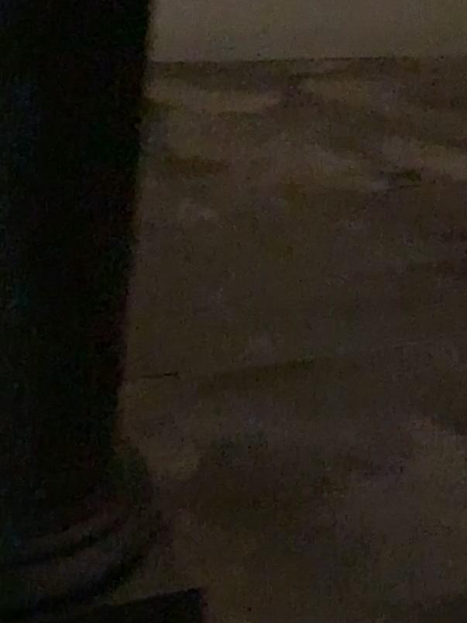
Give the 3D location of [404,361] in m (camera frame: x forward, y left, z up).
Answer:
(2.98, -0.42, -0.12)

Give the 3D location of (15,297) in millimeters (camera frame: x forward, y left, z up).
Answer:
(1718, 302, 19)

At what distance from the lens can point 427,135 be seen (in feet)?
14.6

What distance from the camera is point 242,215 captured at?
11.9 feet

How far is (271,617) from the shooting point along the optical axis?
210cm

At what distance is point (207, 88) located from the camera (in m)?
4.62

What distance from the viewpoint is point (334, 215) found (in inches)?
146

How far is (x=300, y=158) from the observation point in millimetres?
4082

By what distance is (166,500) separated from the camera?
2372 mm

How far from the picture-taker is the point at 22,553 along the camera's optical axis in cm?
190

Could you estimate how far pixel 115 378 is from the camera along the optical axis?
82.6 inches
